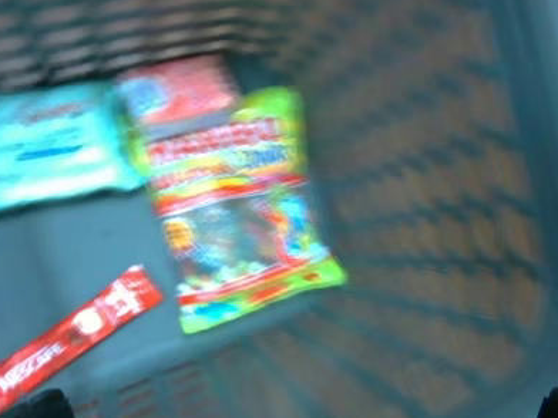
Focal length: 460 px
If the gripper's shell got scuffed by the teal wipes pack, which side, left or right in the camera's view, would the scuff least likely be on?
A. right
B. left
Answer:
A
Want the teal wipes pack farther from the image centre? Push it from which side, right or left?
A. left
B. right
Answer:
B
